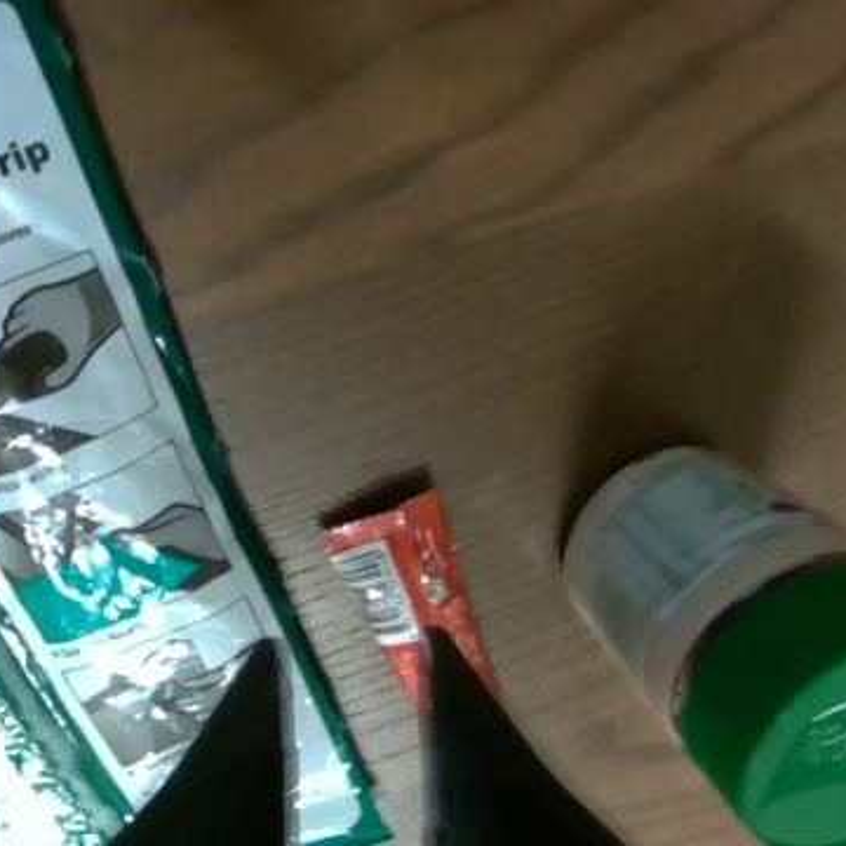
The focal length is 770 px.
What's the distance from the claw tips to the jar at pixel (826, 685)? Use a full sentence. The distance separating the jar at pixel (826, 685) from the fingertips is 11.7 centimetres.
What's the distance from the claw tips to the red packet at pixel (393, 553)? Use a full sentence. The distance separating the red packet at pixel (393, 553) from the fingertips is 11.8 centimetres.
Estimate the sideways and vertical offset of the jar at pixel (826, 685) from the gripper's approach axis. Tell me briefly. It's 9.9 centimetres to the right and 4.2 centimetres down.
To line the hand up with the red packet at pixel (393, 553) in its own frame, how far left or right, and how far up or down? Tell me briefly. It's 1.5 centimetres to the right and 5.1 centimetres down.
